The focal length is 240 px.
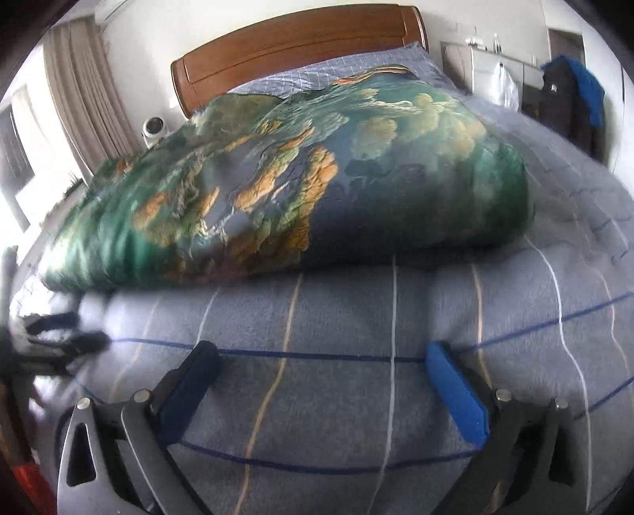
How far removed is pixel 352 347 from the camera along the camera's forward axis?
0.343 ft

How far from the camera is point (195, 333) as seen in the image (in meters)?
0.117

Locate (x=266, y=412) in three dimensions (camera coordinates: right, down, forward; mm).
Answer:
(-23, 60, 88)

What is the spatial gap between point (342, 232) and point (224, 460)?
11.5 centimetres

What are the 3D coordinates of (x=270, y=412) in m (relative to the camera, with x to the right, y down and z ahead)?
(-0.022, 0.060, 0.088)

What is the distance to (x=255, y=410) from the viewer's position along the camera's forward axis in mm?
89

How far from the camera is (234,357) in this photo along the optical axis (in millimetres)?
106

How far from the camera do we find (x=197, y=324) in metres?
0.121

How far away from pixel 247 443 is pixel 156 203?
0.142 meters

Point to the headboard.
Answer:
(297,43)

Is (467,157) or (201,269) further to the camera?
(201,269)

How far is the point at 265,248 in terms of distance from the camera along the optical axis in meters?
0.110

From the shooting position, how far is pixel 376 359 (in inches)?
3.92

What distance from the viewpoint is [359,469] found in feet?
0.228

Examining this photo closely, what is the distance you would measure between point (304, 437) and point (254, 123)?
273 mm

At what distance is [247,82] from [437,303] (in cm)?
167.1

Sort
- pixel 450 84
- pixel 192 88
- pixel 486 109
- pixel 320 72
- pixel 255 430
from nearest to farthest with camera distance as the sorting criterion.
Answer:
pixel 255 430, pixel 486 109, pixel 450 84, pixel 320 72, pixel 192 88

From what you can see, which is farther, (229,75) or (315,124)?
(229,75)
